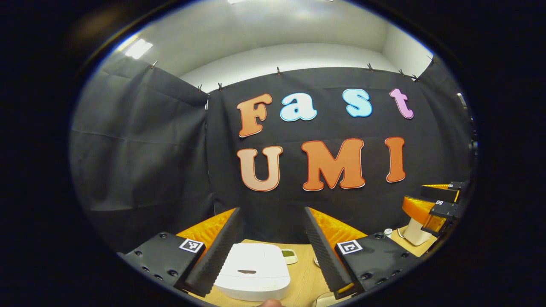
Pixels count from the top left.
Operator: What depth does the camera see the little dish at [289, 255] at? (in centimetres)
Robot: approximately 53.0 cm
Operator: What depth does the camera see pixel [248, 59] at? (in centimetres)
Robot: approximately 119.2 cm
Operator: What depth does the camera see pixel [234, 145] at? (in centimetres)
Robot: approximately 97.7 cm
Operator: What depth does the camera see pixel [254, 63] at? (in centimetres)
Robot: approximately 116.2 cm
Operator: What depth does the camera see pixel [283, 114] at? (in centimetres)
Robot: approximately 85.1 cm
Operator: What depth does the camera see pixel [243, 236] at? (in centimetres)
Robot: approximately 91.2 cm
